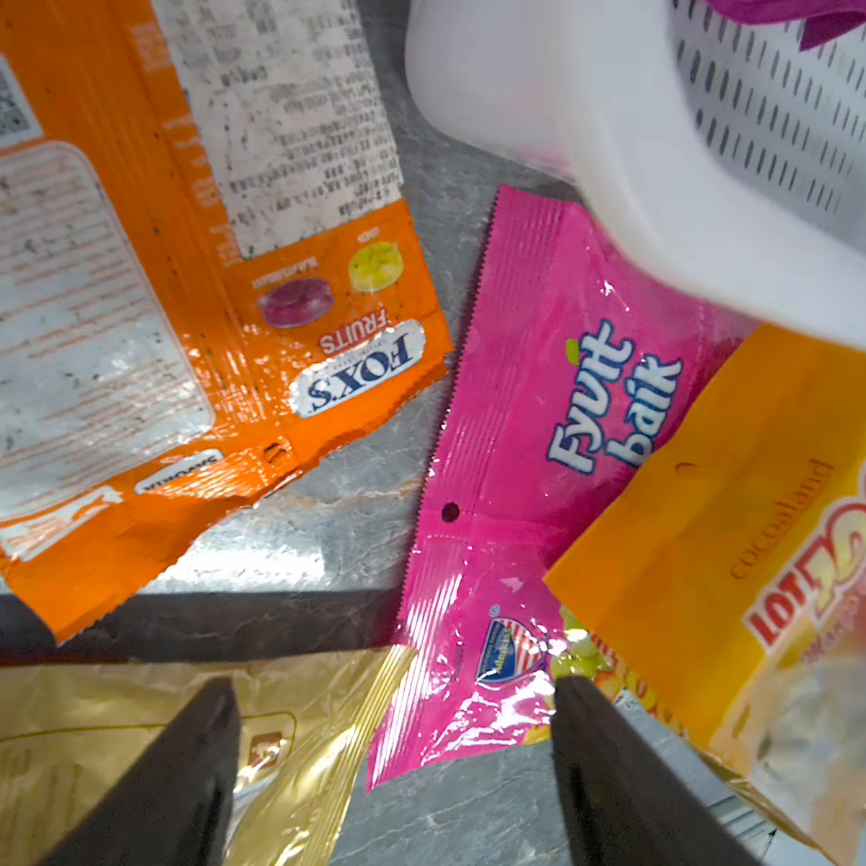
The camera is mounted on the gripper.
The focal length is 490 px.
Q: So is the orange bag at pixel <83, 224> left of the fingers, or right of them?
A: That's left.
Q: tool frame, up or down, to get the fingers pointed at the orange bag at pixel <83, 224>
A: It's up.
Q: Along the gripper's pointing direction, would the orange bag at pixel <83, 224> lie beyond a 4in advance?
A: nope
